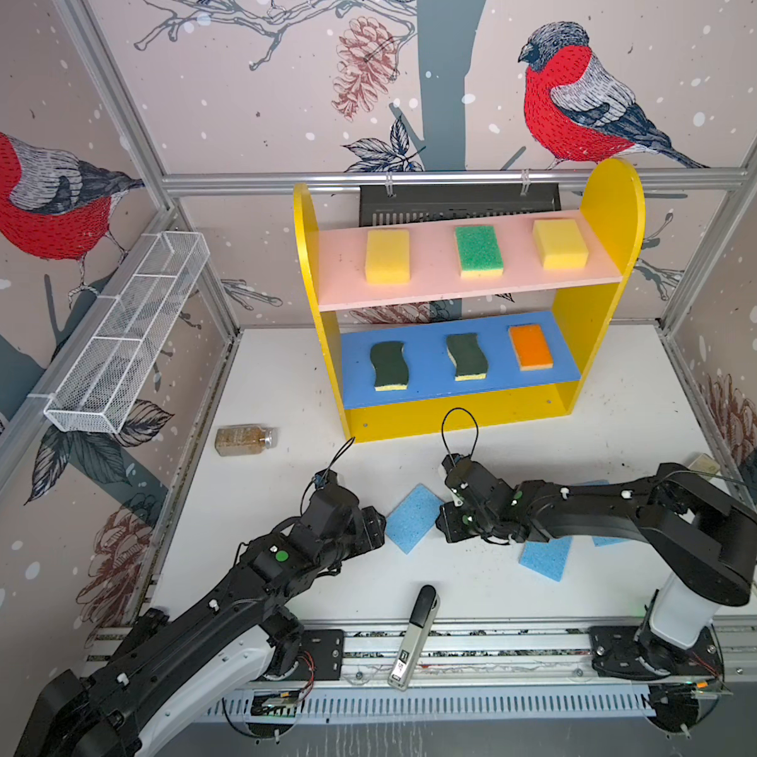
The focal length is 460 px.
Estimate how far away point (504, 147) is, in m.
0.930
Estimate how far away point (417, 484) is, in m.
0.947
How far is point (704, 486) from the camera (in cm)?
50.1
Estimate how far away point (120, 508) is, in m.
0.840
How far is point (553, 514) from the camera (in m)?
0.597
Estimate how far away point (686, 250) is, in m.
1.103
